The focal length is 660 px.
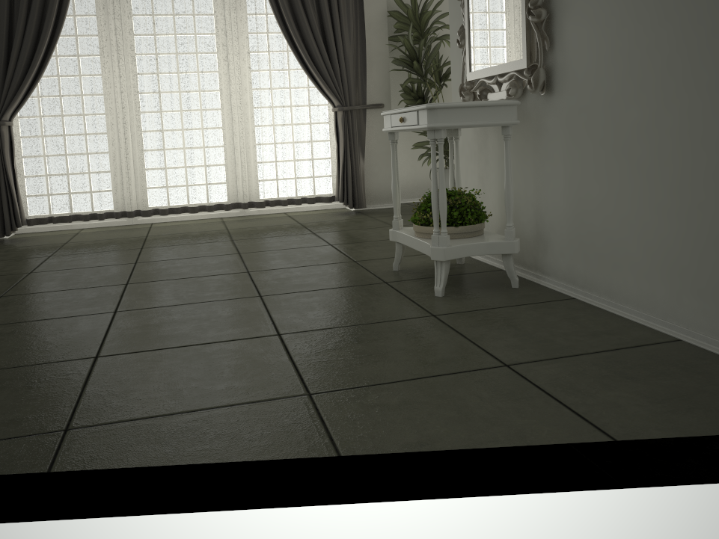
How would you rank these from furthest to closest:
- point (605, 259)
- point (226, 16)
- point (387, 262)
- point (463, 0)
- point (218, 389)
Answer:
point (226, 16) > point (387, 262) > point (463, 0) > point (605, 259) > point (218, 389)

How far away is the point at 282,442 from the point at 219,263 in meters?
2.38

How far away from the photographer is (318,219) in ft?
18.4

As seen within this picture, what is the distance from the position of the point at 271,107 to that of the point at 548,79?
3434 millimetres

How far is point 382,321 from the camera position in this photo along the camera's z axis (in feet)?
8.12

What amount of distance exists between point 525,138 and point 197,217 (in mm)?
3803

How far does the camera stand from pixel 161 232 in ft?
17.4

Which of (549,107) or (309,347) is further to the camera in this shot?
(549,107)

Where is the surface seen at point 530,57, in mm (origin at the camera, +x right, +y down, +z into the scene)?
(723, -893, 2720)

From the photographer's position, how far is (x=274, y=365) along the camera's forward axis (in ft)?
6.79

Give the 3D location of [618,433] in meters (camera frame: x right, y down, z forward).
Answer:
(0.58, 0.36, 1.52)

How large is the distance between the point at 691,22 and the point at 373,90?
425 centimetres

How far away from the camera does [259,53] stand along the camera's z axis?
5.57 m

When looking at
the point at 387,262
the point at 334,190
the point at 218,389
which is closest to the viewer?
the point at 218,389

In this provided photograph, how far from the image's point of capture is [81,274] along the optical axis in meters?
3.68

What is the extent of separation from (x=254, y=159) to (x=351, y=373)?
4.08 metres

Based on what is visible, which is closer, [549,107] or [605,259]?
[605,259]

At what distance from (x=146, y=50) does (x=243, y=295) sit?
336 centimetres

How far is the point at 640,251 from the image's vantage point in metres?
2.29

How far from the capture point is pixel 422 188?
6588mm

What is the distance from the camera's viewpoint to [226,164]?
5.66 meters

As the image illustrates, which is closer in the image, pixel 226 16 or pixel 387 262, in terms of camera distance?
pixel 387 262

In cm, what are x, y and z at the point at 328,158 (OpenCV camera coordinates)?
(-28, -99, 587)
